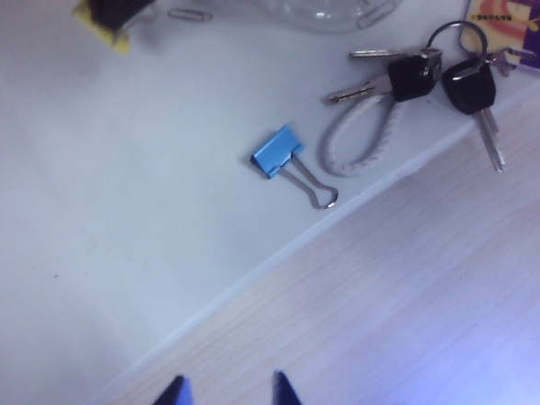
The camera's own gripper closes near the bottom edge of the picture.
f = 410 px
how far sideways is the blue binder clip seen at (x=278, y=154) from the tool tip Right 1.1 cm.
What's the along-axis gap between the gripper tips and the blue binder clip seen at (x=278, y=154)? 13.8 cm.
